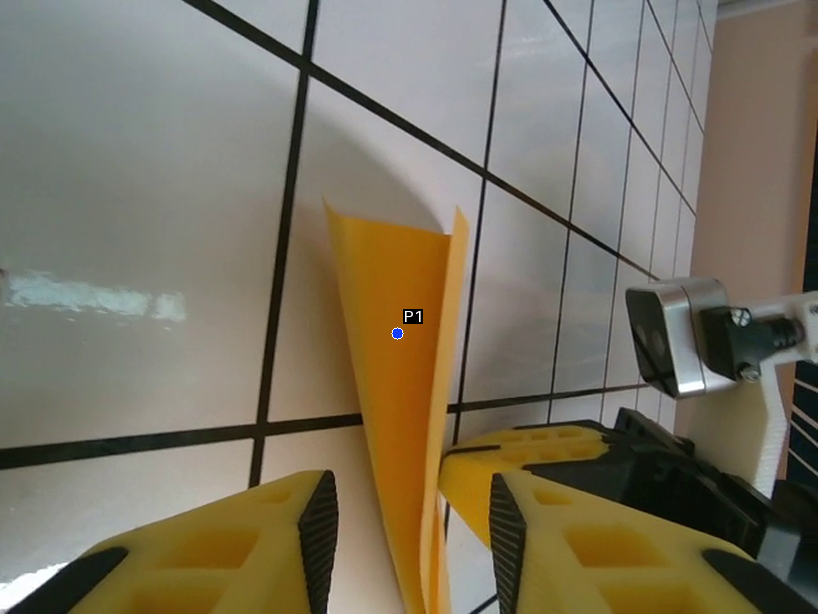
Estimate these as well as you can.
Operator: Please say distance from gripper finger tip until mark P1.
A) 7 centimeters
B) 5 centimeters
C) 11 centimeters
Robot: A
